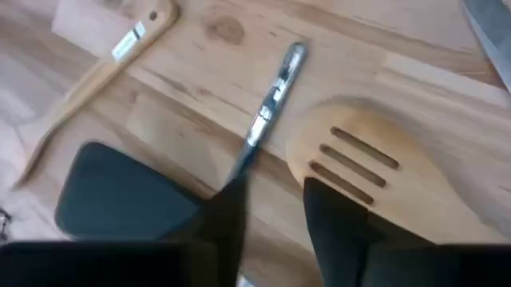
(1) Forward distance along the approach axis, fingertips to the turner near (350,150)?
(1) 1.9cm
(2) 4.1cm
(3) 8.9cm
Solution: (2) 4.1cm
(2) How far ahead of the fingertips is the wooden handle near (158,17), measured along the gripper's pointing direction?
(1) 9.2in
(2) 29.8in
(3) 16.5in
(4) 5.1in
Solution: (4) 5.1in
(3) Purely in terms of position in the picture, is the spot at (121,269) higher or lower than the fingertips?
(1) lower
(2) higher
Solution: (1) lower
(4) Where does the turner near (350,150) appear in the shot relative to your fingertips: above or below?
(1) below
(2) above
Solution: (2) above
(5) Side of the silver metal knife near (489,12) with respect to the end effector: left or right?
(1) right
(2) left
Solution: (1) right
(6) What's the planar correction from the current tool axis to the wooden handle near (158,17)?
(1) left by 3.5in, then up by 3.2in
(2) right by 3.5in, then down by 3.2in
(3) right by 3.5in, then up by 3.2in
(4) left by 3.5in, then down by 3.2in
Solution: (1) left by 3.5in, then up by 3.2in
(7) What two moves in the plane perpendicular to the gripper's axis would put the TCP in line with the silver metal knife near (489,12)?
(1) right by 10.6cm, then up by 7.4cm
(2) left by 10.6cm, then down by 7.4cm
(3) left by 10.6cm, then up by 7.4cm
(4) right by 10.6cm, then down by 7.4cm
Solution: (1) right by 10.6cm, then up by 7.4cm
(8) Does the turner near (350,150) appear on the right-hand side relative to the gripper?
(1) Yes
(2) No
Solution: (1) Yes
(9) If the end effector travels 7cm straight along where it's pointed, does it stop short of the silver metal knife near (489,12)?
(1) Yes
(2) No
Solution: (2) No
